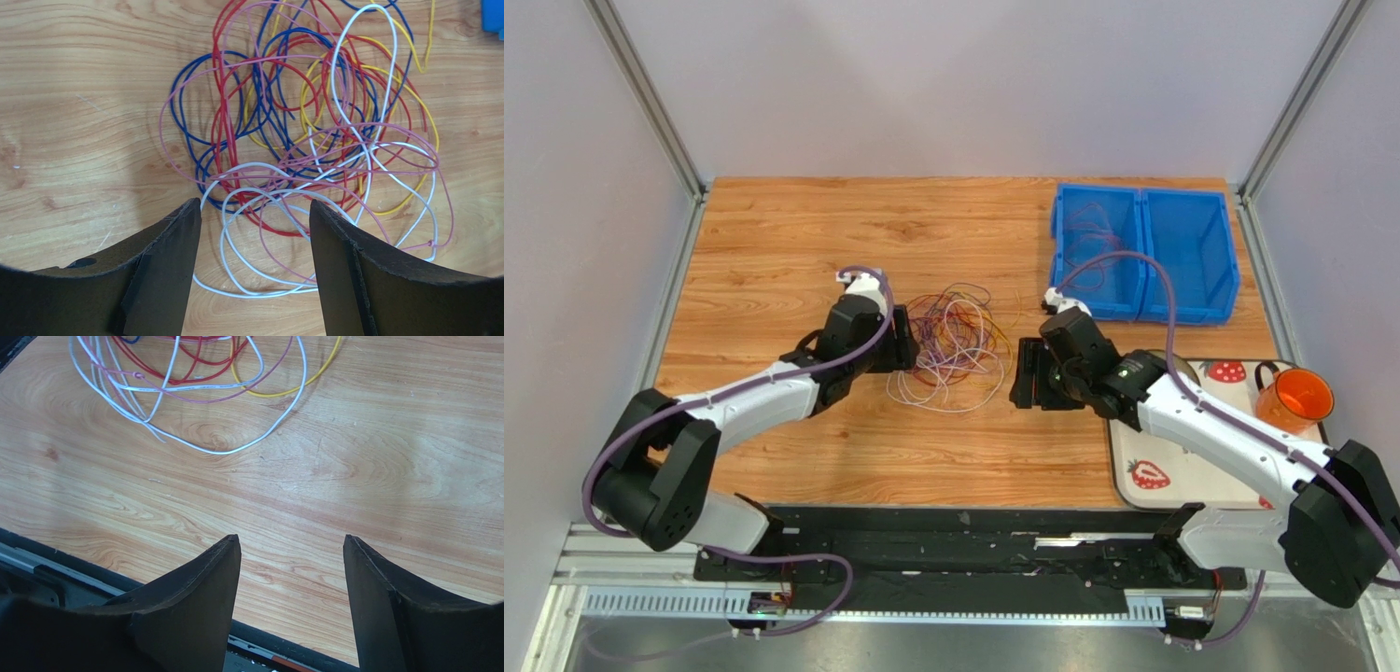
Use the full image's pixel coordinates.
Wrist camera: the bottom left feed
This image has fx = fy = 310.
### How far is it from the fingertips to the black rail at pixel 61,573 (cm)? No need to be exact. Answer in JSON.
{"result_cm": 36}

